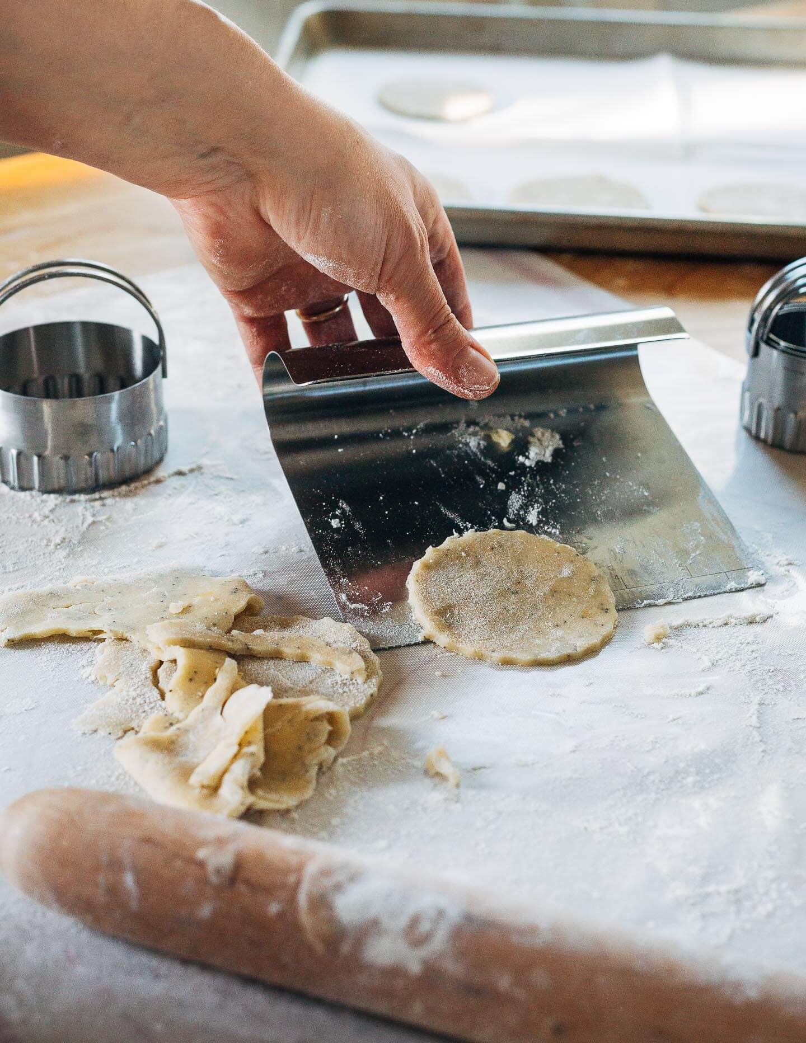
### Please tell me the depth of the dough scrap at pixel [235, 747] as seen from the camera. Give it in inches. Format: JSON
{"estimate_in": 17.8}

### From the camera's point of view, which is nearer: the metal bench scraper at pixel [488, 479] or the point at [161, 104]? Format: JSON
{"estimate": "point at [161, 104]"}

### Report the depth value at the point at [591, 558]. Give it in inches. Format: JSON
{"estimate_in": 21.5}

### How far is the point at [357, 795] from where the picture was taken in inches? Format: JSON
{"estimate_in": 18.1}

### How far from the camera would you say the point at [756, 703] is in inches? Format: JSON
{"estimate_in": 19.4}

